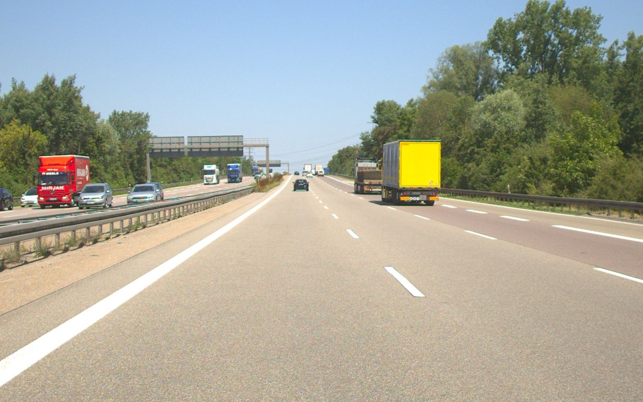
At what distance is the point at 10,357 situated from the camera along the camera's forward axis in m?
11.0

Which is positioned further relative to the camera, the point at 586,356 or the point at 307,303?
the point at 307,303

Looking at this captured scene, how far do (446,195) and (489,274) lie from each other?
5682cm

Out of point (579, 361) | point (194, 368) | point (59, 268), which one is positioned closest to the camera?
point (194, 368)

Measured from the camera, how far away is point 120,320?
1393 centimetres

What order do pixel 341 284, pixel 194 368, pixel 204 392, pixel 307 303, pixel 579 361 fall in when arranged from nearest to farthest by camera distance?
pixel 204 392 < pixel 194 368 < pixel 579 361 < pixel 307 303 < pixel 341 284

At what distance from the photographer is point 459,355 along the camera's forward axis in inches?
449

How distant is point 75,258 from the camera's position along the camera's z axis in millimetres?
24911

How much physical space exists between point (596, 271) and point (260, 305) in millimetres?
8605

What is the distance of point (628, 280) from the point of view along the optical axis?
20.3 metres

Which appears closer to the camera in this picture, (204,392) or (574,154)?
(204,392)

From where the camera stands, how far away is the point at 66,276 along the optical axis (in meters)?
19.9

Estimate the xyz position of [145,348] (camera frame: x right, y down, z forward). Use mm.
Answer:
(-1610, 1332, 11675)

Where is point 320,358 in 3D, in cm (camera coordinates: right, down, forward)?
(-1, 135, 1106)

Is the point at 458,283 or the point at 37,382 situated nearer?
the point at 37,382

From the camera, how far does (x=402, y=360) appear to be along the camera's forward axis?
11.0 metres

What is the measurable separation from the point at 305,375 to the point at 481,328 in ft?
12.3

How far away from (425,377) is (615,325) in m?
4.48

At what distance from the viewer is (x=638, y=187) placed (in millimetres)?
61762

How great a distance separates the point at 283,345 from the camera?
1197 cm

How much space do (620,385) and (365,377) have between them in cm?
196

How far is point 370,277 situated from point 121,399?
1156 cm

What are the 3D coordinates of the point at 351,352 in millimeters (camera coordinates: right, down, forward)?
(270, 1359, 11544)
